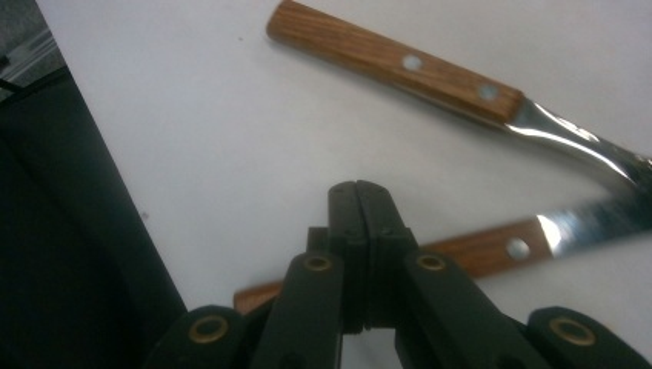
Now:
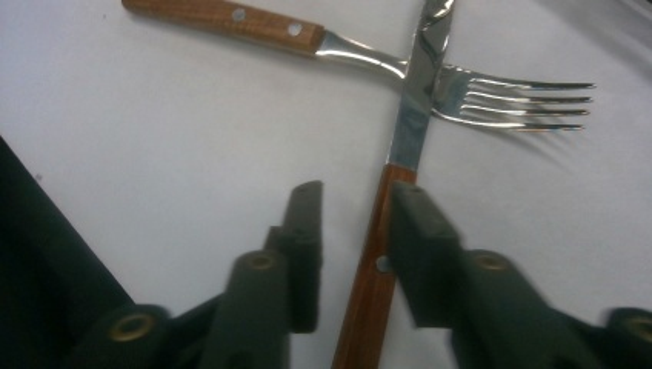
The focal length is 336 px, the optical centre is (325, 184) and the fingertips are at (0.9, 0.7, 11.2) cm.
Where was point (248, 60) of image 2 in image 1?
[408, 117]
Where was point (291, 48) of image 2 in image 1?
[473, 113]
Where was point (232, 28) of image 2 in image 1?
[402, 78]
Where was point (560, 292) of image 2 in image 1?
out of view
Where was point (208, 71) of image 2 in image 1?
[355, 122]
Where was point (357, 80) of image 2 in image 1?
[551, 165]
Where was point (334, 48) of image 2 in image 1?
[537, 126]
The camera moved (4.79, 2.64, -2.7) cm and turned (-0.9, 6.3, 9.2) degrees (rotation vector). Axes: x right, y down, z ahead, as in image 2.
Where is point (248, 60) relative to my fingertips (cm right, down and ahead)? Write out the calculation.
Same point in image 1: (408, 117)
Lens distortion: small
With the camera's turn undone = (408, 117) rotated by (0.9, -6.3, -9.2) degrees = (358, 104)
Parallax in x = 358 - 248 = 110 px
Pixels from centre = 358 - 325 = 33 px
Depth = (focal length * move right - pixels from centre * move ahead) / parallax = (336 * 4.79 - 33 * (-2.7)) / 110 = (1609.44 - (-89.1)) / 110 = 1698.54 / 110 = 15.4 cm
Right of the camera = (x - centre x) * depth / focal length = (248 - 325) * 15.4 / 336 = -3.5 cm
Down from the camera = (y - centre y) * depth / focal length = (60 - 184) * 15.4 / 336 = -5.7 cm
Offset = (right, down, depth) - fingertips = (-3.5, -5.7, 15.4) - (0.9, 0.7, 11.2) = (-4.4, -6.4, 4.2) cm
Between the fingers? no
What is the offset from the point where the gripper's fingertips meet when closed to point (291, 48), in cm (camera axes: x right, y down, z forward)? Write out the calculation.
Same point in image 1: (473, 113)
Lens distortion: small
With the camera's turn undone = (473, 113) rotated by (0.9, -6.3, -9.2) degrees = (418, 91)
Parallax in x = 418 - 291 = 127 px
Pixels from centre = 418 - 325 = 93 px
Depth = (focal length * move right - pixels from centre * move ahead) / parallax = (336 * 4.79 - 93 * (-2.7)) / 127 = (1609.44 - (-251.1)) / 127 = 1860.54 / 127 = 14.6 cm
Right of the camera = (x - centre x) * depth / focal length = (291 - 325) * 14.6 / 336 = -1.5 cm
Down from the camera = (y - centre y) * depth / focal length = (48 - 184) * 14.6 / 336 = -5.9 cm
Offset = (right, down, depth) - fingertips = (-1.5, -5.9, 14.6) - (0.9, 0.7, 11.2) = (-2.4, -6.6, 3.4) cm
Between the fingers? no
